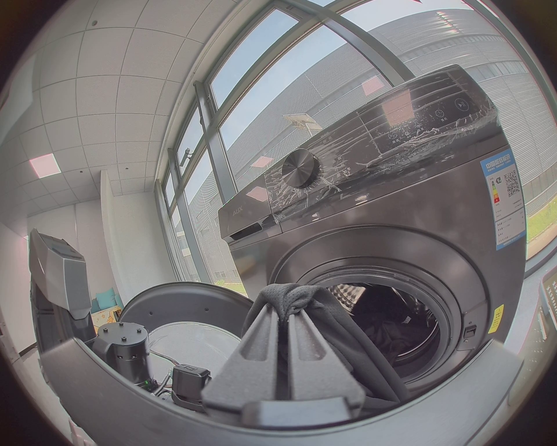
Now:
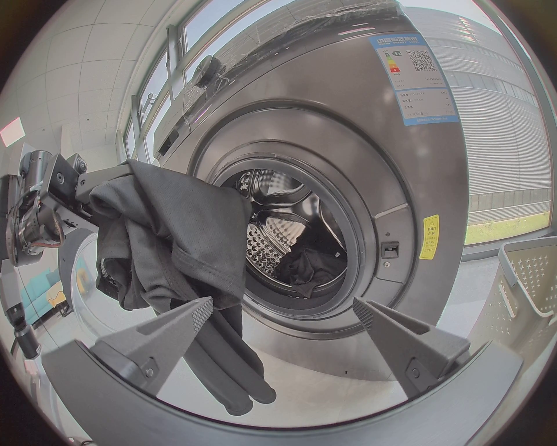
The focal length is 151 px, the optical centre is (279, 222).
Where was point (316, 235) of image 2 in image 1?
[384, 299]
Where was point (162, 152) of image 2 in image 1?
[234, 237]
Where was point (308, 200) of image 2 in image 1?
hidden
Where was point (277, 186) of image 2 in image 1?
hidden
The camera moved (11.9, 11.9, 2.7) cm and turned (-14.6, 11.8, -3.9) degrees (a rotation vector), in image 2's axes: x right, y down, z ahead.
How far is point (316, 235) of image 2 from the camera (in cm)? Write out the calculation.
Match in image 1: (384, 299)
Lens distortion: too large to triangulate
Depth by eye ≈ 51.4 cm
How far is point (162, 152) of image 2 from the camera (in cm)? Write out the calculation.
Match in image 1: (234, 237)
Lens distortion: too large to triangulate
Depth by eye ≈ 31.2 cm
